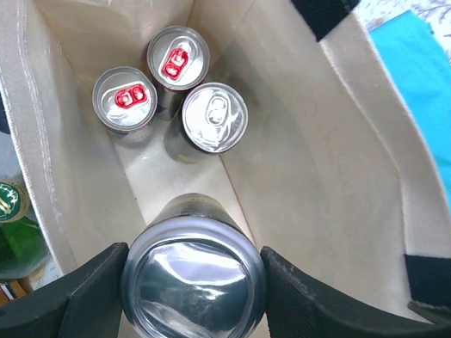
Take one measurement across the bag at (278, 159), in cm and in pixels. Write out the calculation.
Physical size ~ 21.3 cm
Opposite edges: (20, 159), (430, 159)
Apparent size = 430 - 20 = 410 px
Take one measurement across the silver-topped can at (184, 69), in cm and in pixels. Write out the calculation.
Physical size ~ 4.7 cm
Opposite edges: (152, 76), (208, 65)
Apparent size = sqrt((208 - 152)**2 + (76 - 65)**2) = 57 px
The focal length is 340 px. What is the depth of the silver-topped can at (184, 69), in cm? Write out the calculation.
Distance = focal length * physical size / apparent size = 340 * 4.7 / 57 = 28.0 cm
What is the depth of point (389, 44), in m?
0.400
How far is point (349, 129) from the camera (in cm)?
21.9
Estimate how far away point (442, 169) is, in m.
0.434
